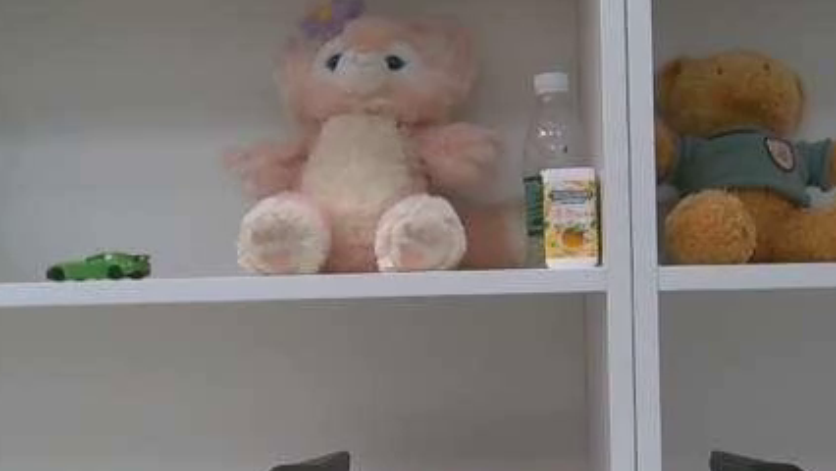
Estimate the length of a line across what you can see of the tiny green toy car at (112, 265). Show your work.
Physical span ~ 8.1 cm
Edges: (49, 267), (149, 264)
Span in the image = sqrt((149 - 49)**2 + (267 - 264)**2) = 100 px
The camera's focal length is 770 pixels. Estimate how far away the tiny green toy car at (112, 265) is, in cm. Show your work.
Distance = focal length * physical span / span in the image = 770 * 8.1 / 100 = 62.4 cm
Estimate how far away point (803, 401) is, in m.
0.816
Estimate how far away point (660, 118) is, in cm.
78.4
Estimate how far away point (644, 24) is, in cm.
57.8
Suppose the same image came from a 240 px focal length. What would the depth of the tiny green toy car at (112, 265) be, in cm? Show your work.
Distance = focal length * physical span / span in the image = 240 * 8.1 / 100 = 19.4 cm
